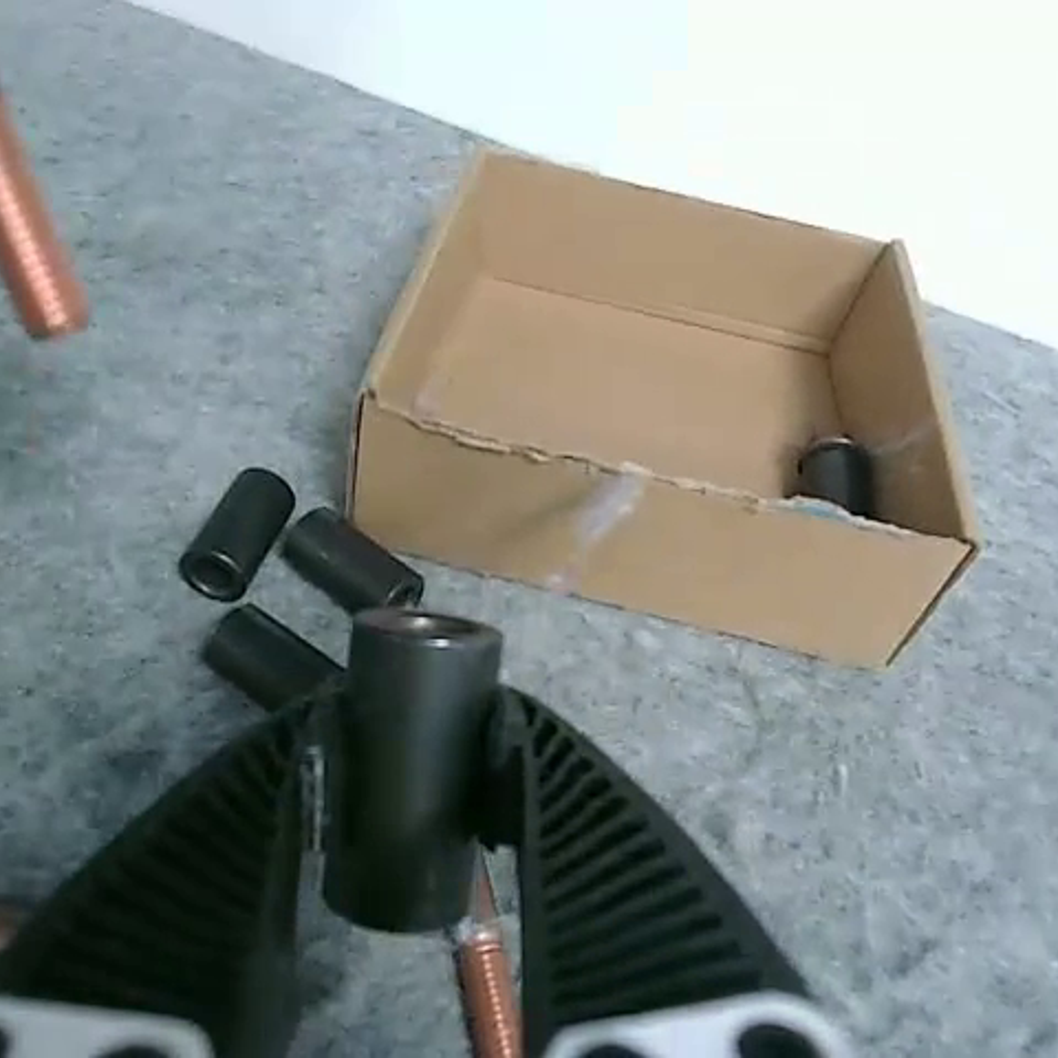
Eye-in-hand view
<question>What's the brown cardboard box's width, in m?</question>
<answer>0.151 metres</answer>
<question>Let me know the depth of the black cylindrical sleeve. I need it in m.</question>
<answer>0.117 metres</answer>
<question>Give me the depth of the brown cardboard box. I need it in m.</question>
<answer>0.248 metres</answer>
